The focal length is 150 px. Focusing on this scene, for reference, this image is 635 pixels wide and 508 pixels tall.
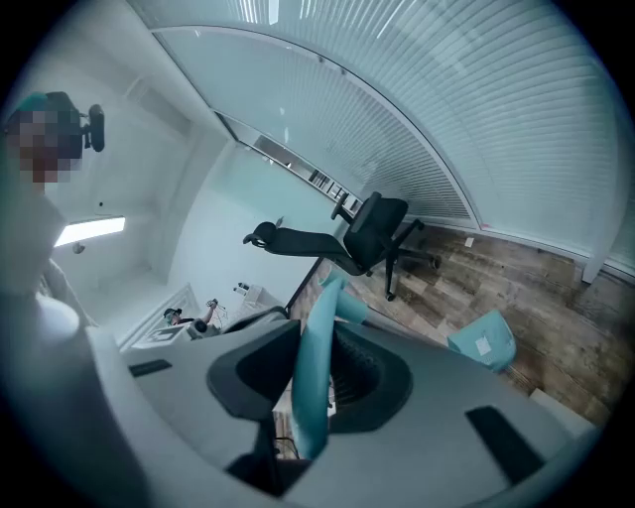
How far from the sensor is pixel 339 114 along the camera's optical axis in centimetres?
59.9

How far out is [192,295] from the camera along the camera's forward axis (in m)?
2.314

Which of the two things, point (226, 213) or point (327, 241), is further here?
point (226, 213)

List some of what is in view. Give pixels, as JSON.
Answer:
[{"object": "pan", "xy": [483, 340]}, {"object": "handle", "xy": [316, 368]}]

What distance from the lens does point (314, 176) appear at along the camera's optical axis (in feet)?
7.380

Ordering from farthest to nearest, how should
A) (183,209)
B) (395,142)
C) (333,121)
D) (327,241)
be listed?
(183,209) > (327,241) > (333,121) > (395,142)

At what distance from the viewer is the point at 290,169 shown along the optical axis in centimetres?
213.3

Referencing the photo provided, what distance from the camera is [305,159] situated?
1357 millimetres

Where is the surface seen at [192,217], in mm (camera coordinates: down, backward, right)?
(-517, -2063, -2111)

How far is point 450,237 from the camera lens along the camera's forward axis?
2.713 ft

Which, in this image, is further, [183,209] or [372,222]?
[183,209]

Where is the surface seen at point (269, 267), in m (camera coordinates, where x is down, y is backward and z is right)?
(0.321, -2.447, -0.826)

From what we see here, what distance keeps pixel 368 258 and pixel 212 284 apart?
107.06 inches

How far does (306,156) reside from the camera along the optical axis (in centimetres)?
128.9

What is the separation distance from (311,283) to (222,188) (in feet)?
7.041

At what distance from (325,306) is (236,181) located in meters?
2.589

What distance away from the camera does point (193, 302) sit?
7.680 ft

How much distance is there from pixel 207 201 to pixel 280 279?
1787 millimetres
